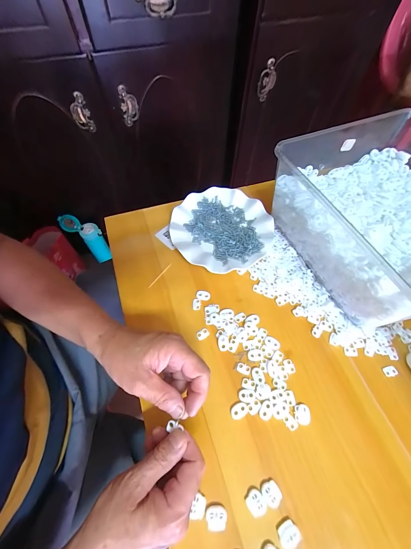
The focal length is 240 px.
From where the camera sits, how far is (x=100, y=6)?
17.21 inches

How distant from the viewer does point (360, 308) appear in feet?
1.118

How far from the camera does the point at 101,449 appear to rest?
1.395ft

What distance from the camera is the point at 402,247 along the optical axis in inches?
15.89

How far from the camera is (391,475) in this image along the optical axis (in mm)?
291

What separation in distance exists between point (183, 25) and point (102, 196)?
1.619 feet

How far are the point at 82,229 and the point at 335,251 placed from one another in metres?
0.764

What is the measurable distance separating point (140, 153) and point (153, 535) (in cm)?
75.6

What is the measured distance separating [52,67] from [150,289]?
506 mm

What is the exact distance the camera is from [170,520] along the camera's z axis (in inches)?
8.21

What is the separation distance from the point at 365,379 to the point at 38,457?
428 mm

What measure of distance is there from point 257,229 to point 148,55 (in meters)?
0.448

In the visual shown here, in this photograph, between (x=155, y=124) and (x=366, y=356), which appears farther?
(x=155, y=124)

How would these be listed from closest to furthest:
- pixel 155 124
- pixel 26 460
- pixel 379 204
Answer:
pixel 26 460 → pixel 379 204 → pixel 155 124

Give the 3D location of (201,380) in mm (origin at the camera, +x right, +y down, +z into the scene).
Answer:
(-4, 110, 252)

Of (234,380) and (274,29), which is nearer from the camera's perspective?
(234,380)

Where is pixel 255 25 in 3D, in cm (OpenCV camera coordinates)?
(10.9, -54.0, 52.7)

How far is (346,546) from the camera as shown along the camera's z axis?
0.856 feet

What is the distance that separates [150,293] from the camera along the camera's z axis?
393 mm

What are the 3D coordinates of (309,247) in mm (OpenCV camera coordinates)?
(168, -44, 393)

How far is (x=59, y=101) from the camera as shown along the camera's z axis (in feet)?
1.774

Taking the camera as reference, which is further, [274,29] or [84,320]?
[274,29]

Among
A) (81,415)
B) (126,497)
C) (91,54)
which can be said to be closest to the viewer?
(126,497)
